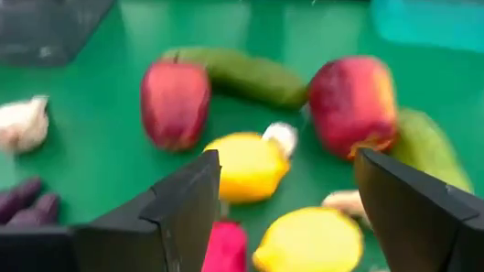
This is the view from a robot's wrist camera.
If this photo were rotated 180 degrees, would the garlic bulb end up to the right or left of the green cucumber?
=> Right
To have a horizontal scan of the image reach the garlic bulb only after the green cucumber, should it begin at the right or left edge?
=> Right
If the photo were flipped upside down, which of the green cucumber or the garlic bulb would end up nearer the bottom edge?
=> The green cucumber
